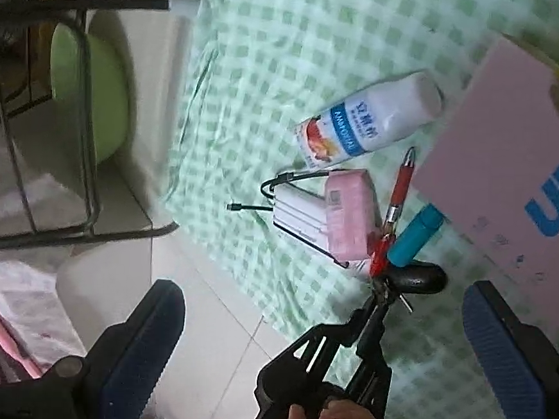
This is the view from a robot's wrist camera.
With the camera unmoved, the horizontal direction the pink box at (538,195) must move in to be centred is left.
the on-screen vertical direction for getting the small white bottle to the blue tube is down
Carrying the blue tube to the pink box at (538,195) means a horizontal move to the right in the frame.
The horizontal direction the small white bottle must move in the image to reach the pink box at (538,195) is right.
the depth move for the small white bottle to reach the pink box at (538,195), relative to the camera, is closer
